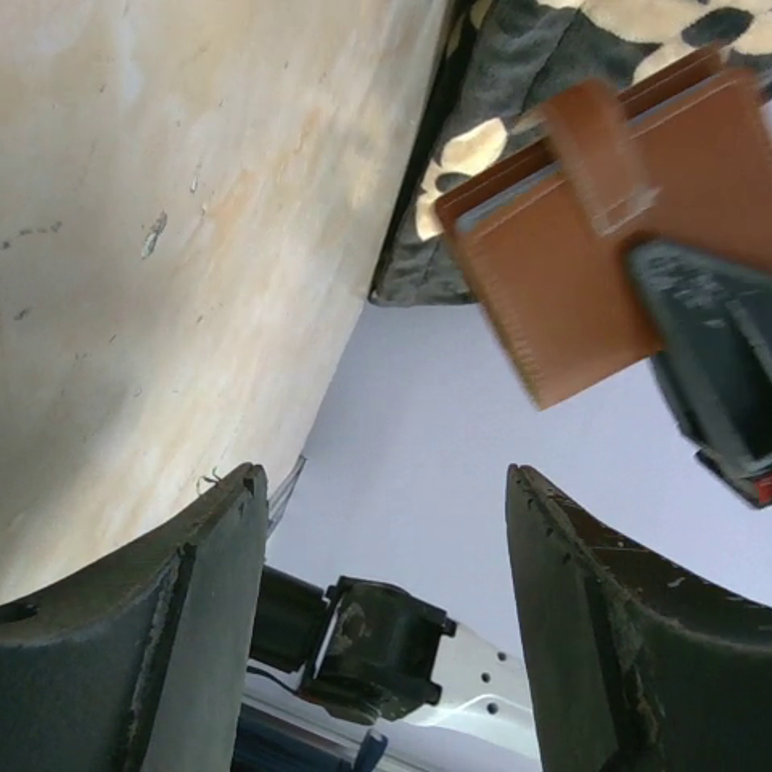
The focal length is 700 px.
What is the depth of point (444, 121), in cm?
45.3
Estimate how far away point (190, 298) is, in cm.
15.2
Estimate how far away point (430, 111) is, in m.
0.472
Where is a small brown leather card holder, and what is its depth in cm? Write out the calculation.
Position in the image: (650, 164)
Opposite edges: (477, 294), (769, 134)
Size in pixels = √((769 − 477)² + (294 − 134)²) = 333 px
Actual size ≈ 9.8 cm
Depth = focal length × actual size ÷ size in pixels = 700 × 9.8 ÷ 333 = 20.6 cm
